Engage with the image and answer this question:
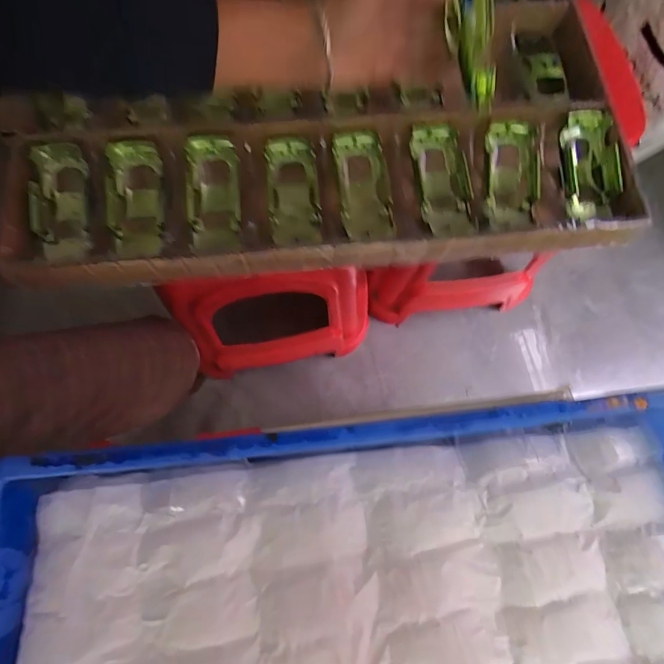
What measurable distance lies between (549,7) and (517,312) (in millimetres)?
566

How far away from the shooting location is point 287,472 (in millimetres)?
340

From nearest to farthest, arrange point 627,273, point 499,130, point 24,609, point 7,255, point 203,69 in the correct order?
point 24,609, point 203,69, point 7,255, point 499,130, point 627,273

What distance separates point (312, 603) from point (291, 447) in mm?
108

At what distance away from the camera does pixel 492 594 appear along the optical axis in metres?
0.321

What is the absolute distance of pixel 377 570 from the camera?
0.319m

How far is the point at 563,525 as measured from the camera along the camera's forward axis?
0.336 m

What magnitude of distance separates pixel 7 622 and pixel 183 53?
0.439 metres

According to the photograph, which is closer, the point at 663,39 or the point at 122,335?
the point at 122,335

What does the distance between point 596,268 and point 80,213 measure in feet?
3.315

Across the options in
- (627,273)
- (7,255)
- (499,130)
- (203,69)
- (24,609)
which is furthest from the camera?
(627,273)

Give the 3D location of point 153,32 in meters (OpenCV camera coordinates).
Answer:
(-0.139, -0.234, 0.317)

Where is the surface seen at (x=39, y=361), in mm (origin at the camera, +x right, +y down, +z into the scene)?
(-297, 29, 426)

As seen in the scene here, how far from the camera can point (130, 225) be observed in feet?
1.444

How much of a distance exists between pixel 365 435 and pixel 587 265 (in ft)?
2.906

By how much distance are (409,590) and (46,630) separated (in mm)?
251

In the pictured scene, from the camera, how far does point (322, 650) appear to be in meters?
0.303

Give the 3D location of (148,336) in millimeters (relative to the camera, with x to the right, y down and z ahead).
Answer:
(-216, 5, 493)

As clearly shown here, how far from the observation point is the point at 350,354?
951mm

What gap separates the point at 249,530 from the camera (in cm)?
32.2

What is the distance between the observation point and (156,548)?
0.316 metres

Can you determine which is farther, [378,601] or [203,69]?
[203,69]

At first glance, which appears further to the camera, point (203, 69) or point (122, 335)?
point (122, 335)
